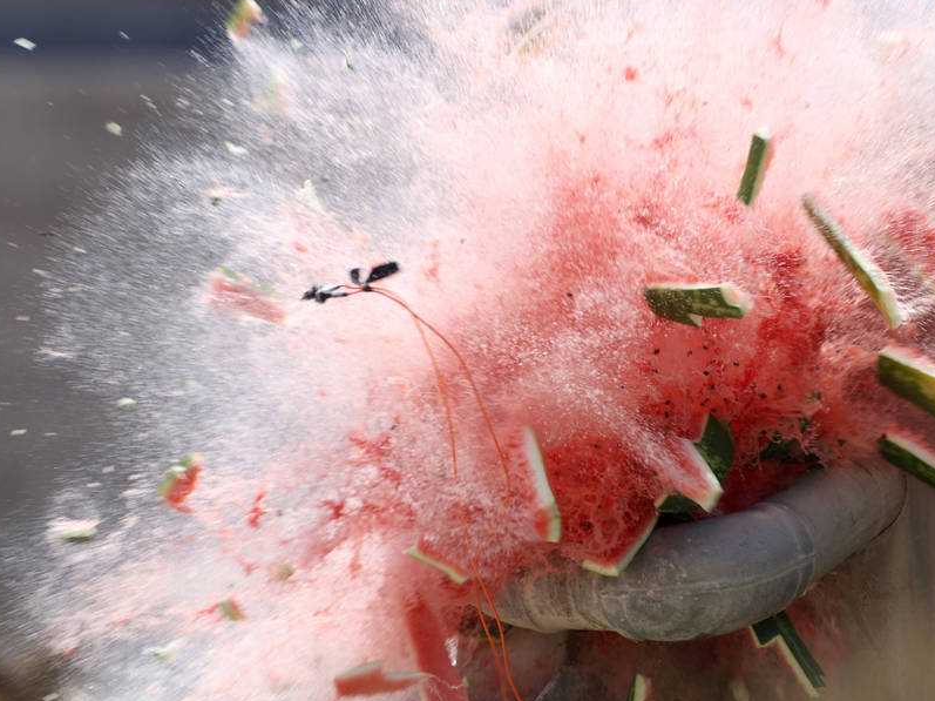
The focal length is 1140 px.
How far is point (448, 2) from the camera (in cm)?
78.6
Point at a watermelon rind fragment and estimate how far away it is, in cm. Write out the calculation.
Location: (856, 263)
Edges: (805, 196), (903, 322)
Apparent span = √((903 - 805)² + (322 - 196)²) = 160 px
Actual span ≈ 9.4 cm
Depth = focal length · actual span / apparent span = 1140 · 9.4 / 160 = 67.0 cm
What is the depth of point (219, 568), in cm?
74.5
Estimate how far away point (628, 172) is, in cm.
68.2
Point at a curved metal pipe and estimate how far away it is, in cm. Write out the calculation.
Location: (717, 563)
Edges: (503, 619), (903, 500)
Apparent span = √((903 - 503)² + (619 - 500)²) = 417 px
Actual span ≈ 24.4 cm
Depth = focal length · actual span / apparent span = 1140 · 24.4 / 417 = 66.7 cm
